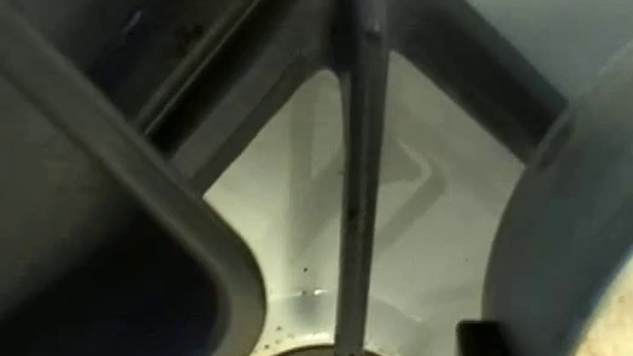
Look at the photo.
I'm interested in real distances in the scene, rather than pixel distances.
Give an estimate of the distance between pixel x=596, y=223 and pixel x=423, y=36. Reply in plain English.
The Euclidean distance from pixel x=596, y=223 to pixel x=423, y=36 measures 95mm.
What's the depth to pixel x=418, y=57? Reply in plain English.
The depth of pixel x=418, y=57 is 217mm.
What's the length of the vector from pixel x=36, y=136 to pixel x=488, y=345? Reply in plain English.
A straight line from pixel x=36, y=136 to pixel x=488, y=345 would be 101mm long.
What's the depth to pixel x=423, y=36? Reply in plain English.
Relative to the camera, pixel x=423, y=36 sits at a depth of 213mm.
What's the as-the-crow-flies distance from pixel x=241, y=307 to pixel x=212, y=57? Reply in plain English.
The distance separating pixel x=241, y=307 and pixel x=212, y=57 is roughly 77mm.
What's the camera depth reading for pixel x=596, y=223? Reply in plain English.
The image puts pixel x=596, y=223 at a depth of 129mm.
